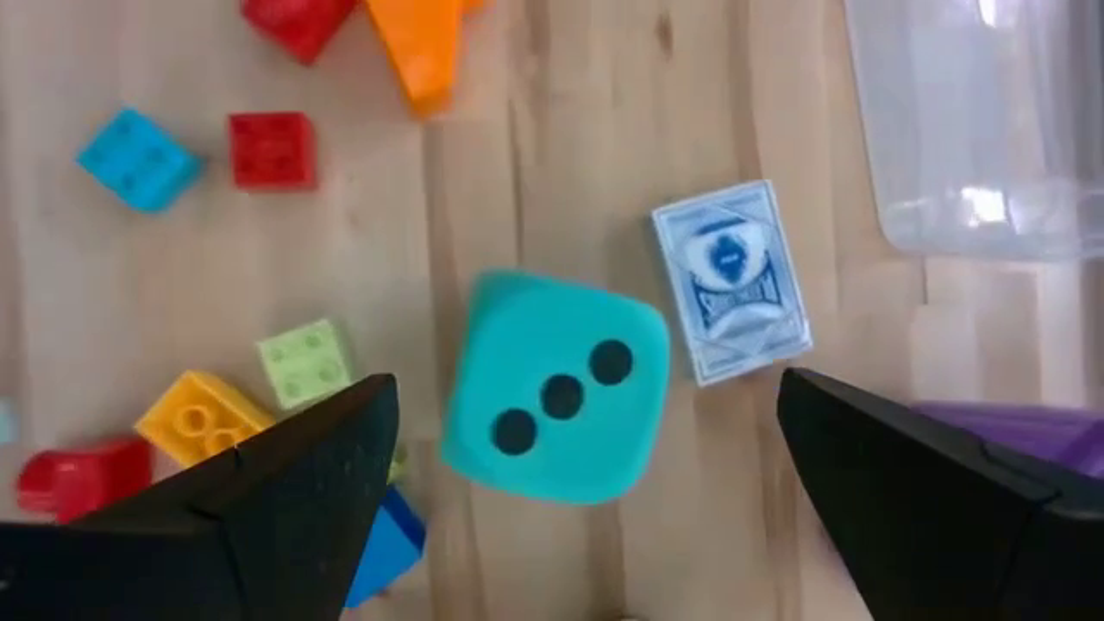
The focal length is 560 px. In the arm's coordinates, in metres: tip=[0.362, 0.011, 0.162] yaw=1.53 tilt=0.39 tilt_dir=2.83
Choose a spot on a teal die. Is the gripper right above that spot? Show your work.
Teal die: pixel (556, 411)
Going straight down, the gripper lands at: (547, 363)
Error right in the picture ≈ 0.004 m
Error up in the picture ≈ -0.018 m
Picture right, in the arm's axes = (cos(yaw), sin(yaw)) = (cos(1.53), sin(1.53)) = (0.041, 0.999)
Picture up, in the arm's axes = (-sin(yaw), cos(yaw)) = (-0.999, 0.041)
Move = error right × picture right + error up × picture up = 0.004 × (0.041, 0.999) + (-0.018) × (-0.999, 0.041) = (0.018, 0.003) m
New position = tip + move = (0.362, 0.011) + (0.018, 0.003) = (0.380, 0.014) m
Distance to move = √(0.018² + 0.003²) = 0.018 m
Lined up (within 0.02 m)? 0.018 < 0.02, so yes
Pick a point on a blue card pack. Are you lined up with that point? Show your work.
Blue card pack: pixel (733, 282)
Going straight down, the gripper lands at: (547, 363)
Error right in the picture ≈ 0.103 m
Error up in the picture ≈ 0.036 m
Picture right, in the arm's axes = (cos(yaw), sin(yaw)) = (cos(1.53), sin(1.53)) = (0.041, 0.999)
Picture up, in the arm's axes = (-sin(yaw), cos(yaw)) = (-0.999, 0.041)
Move = error right × picture right + error up × picture up = 0.103 × (0.041, 0.999) + 0.036 × (-0.999, 0.041) = (-0.032, 0.104) m
New position = tip + move = (0.362, 0.011) + (-0.032, 0.104) = (0.330, 0.115) m
Distance to move = √((-0.032)² + 0.104²) = 0.109 m
Lined up (within 0.02 m)? 0.109 ≥ 0.02, so no
